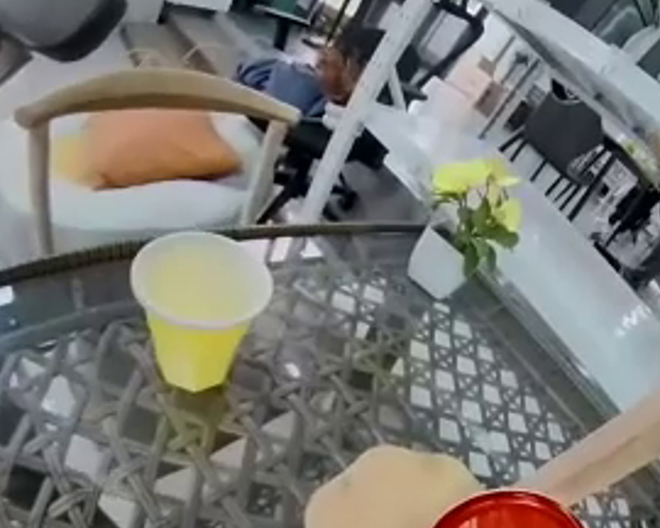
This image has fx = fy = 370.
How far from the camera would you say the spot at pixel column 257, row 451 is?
23.3 cm

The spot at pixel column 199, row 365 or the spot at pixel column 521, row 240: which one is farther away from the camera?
the spot at pixel column 521, row 240

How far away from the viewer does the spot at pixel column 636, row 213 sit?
295.8 cm

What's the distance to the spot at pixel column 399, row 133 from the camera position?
85.7 cm

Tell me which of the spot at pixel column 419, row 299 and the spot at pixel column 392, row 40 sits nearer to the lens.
the spot at pixel column 419, row 299

